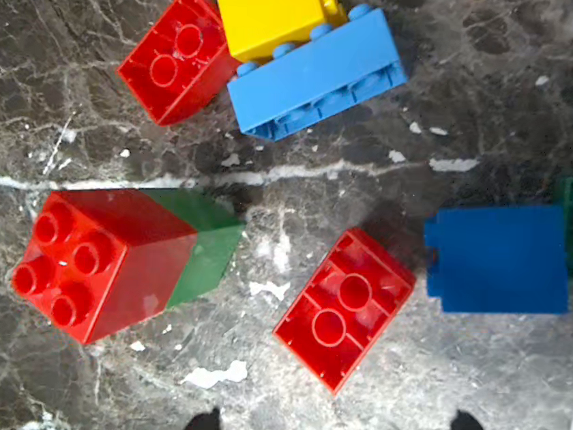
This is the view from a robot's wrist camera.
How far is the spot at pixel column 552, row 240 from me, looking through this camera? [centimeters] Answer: Depth: 13.8 cm.
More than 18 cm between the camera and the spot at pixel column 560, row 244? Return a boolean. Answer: false
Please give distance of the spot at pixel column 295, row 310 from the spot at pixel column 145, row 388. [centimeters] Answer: They're about 9.4 cm apart.
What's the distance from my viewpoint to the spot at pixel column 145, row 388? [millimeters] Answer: Its depth is about 231 mm.
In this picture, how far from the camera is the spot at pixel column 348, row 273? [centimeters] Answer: Estimated at 17.0 cm.
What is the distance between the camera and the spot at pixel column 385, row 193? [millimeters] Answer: The depth is 186 mm.
